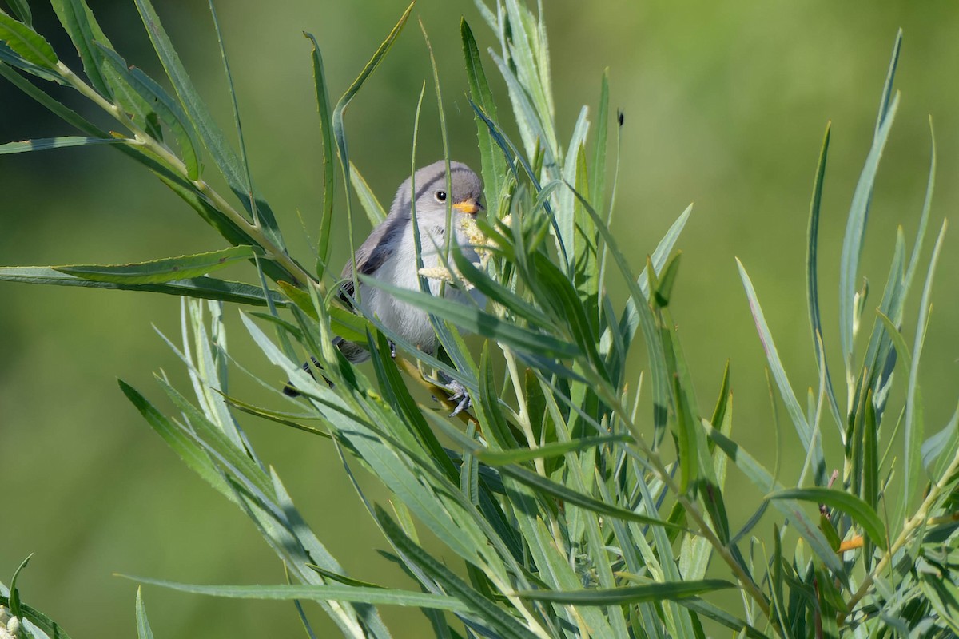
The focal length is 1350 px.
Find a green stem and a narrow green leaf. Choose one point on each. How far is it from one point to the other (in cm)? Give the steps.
Green stem: at (196, 183), depth ≈ 42.2 cm
Narrow green leaf: at (317, 595), depth ≈ 40.6 cm
Gap in the image plane ≈ 13.2 cm
Depth gap = 42.2 - 40.6 = 1.6 cm
Straight-line distance = √(gap in the image plane² + depth gap²) = √(13.2² + 1.6²) = 13.3 cm
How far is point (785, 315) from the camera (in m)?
0.616
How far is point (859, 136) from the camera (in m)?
0.626
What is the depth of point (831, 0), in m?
0.631
